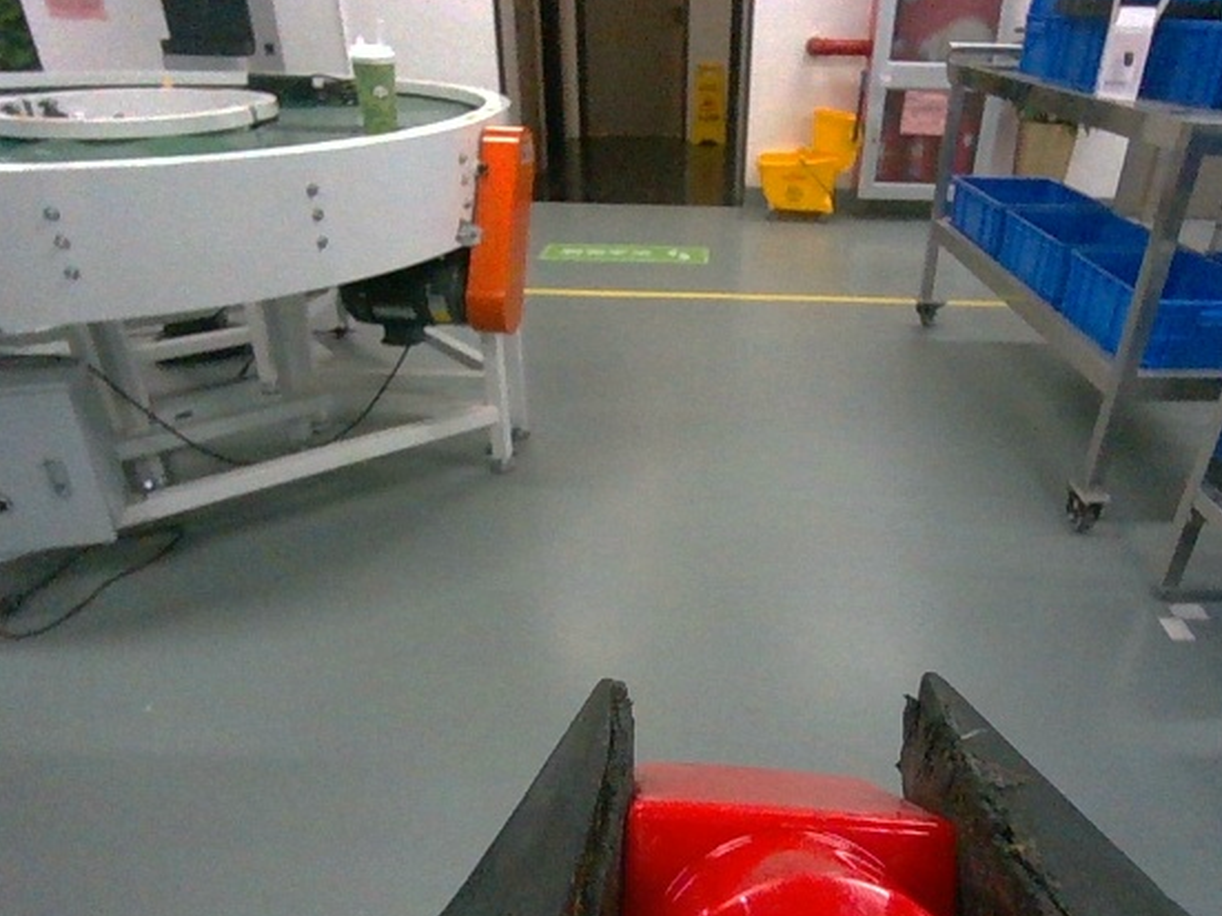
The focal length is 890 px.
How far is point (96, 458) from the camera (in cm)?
162.3
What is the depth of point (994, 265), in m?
2.65
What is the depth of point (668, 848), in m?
0.08
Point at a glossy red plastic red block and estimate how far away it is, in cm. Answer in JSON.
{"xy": [788, 899], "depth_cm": 7.0}
